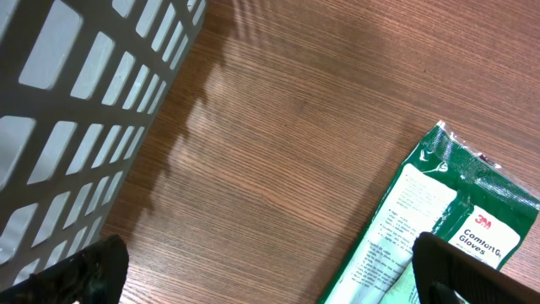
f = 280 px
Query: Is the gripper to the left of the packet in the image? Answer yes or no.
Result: yes
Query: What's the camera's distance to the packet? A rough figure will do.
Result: 10in
